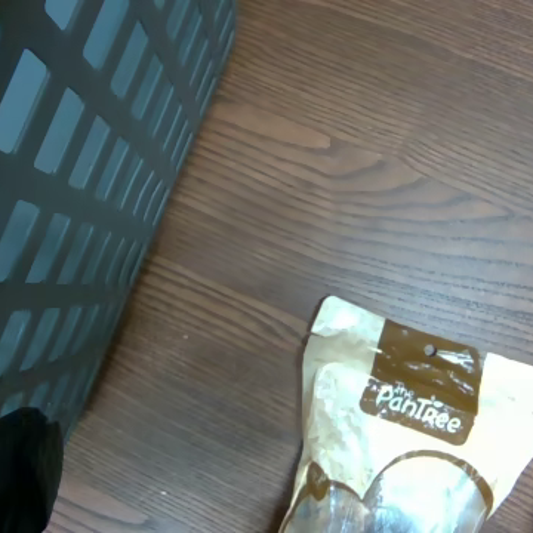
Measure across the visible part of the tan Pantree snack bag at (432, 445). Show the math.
Actual size ≈ 14.2 cm
Edge pixels: (304, 413), (523, 468)
Apparent size = √((523 - 304)² + (468 - 413)²) = 226 px
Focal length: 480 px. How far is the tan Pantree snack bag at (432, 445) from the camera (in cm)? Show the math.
Distance = focal length × actual size / apparent size = 480 × 14.2 / 226 = 30.2 cm
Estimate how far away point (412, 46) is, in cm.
33.4
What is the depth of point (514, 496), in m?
0.309
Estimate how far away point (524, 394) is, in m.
0.306
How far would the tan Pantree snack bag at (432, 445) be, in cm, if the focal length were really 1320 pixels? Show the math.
Distance = focal length × actual size / apparent size = 1320 × 14.2 / 226 = 82.9 cm
